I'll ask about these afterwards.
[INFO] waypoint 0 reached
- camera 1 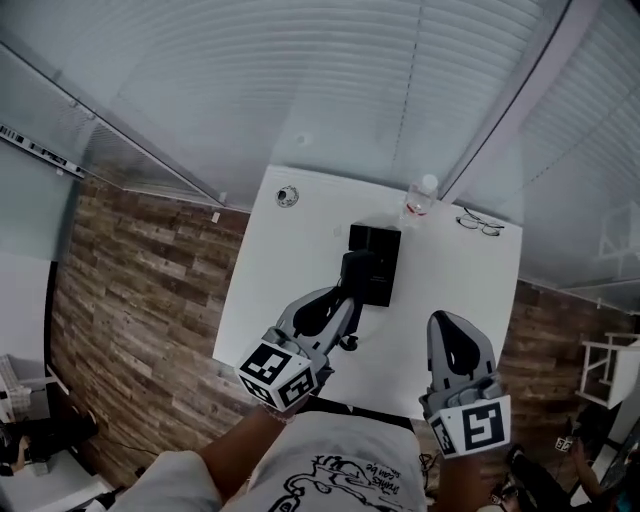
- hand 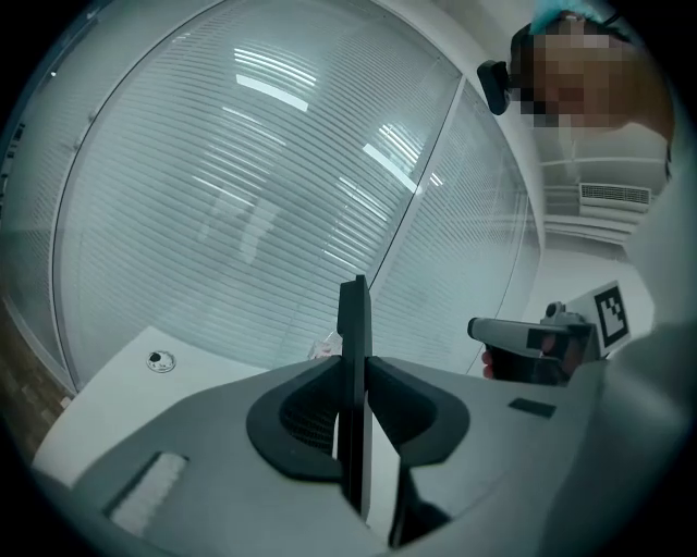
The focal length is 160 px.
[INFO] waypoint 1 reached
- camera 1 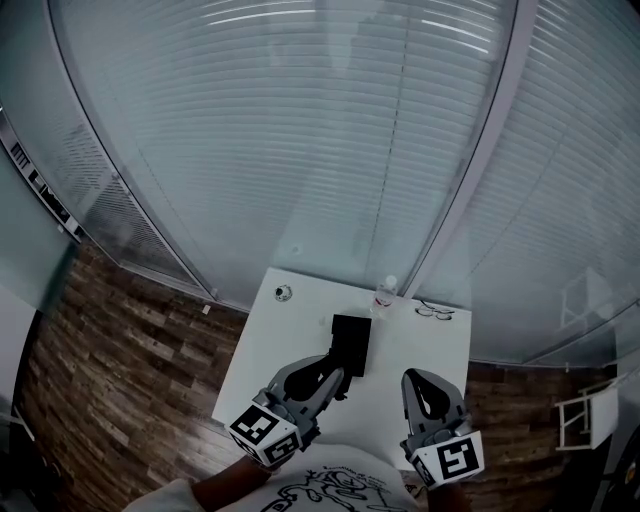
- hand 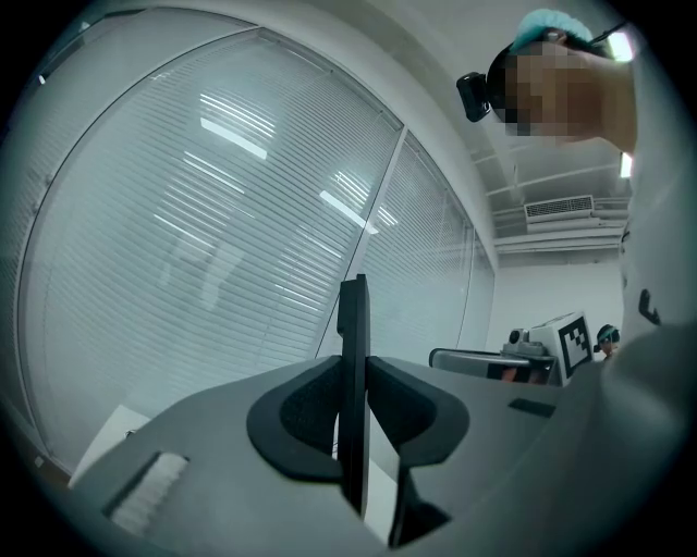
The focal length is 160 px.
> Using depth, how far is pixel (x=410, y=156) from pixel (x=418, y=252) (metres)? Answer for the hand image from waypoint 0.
0.32 m or so.
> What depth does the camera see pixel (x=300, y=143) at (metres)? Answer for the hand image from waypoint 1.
0.43 m, roughly.
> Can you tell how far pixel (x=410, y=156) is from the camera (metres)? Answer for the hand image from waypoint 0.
0.44 m from the camera.
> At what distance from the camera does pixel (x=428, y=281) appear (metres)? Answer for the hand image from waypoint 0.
I'd estimate 0.58 m.
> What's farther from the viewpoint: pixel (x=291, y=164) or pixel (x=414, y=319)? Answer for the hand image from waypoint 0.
Pixel (x=414, y=319) is further away.
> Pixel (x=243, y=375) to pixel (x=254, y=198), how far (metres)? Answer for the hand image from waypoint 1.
They're about 0.49 m apart.
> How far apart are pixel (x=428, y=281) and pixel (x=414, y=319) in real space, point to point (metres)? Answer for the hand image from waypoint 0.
My estimate is 0.16 m.
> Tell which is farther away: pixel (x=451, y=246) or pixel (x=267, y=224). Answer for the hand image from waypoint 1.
Pixel (x=451, y=246) is deeper.
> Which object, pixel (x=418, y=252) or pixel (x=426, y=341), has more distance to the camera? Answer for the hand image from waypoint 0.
The farther one is pixel (x=426, y=341).
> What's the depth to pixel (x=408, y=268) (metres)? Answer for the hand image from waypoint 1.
I'd say 0.72 m.
